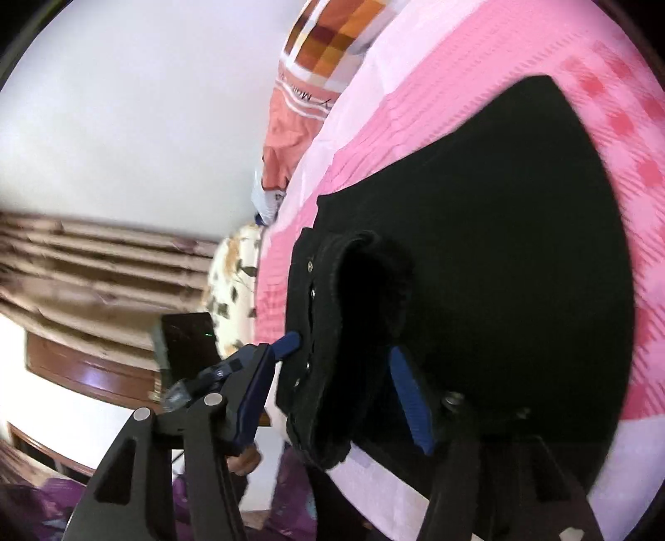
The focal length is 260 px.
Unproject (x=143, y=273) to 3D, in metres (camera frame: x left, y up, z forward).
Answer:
(0.916, 0.044, 1.000)

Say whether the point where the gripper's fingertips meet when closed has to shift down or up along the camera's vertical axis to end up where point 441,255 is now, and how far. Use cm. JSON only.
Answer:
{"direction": "up", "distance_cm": 5.1}

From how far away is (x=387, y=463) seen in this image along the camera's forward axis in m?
0.128

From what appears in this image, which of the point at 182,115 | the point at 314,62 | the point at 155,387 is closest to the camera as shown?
the point at 314,62

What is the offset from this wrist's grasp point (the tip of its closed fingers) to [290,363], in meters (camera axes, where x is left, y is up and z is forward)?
(0.045, -0.051, 0.136)

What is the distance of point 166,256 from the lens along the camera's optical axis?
1083 millimetres

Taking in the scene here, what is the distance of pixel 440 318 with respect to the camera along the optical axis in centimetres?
12.0

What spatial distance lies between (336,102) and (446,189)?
350 millimetres

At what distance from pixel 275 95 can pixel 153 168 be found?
0.590m

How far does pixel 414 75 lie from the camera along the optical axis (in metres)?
0.174

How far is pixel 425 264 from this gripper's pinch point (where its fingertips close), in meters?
0.069

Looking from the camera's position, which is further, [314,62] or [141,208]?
[141,208]

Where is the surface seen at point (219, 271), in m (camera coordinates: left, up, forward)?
(0.441, 0.044, 0.939)

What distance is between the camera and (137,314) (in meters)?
0.990

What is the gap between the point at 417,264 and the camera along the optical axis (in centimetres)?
14.2

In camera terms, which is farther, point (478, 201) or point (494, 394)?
point (478, 201)

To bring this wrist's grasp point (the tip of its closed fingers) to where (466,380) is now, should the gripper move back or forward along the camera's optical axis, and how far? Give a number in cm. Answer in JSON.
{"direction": "back", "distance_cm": 3.1}

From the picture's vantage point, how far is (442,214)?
0.128 m

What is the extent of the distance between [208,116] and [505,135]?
73.4cm

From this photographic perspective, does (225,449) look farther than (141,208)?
No

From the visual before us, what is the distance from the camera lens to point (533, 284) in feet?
0.251

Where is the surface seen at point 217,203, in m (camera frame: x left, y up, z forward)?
(0.472, 0.327, 0.954)

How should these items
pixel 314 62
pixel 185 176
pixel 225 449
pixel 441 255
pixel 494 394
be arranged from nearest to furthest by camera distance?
pixel 225 449 → pixel 494 394 → pixel 441 255 → pixel 314 62 → pixel 185 176

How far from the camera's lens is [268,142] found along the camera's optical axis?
0.515m

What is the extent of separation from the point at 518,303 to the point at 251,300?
78.6 cm

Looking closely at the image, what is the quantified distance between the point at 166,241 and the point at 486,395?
1.383m

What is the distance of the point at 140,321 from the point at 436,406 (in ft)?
4.406
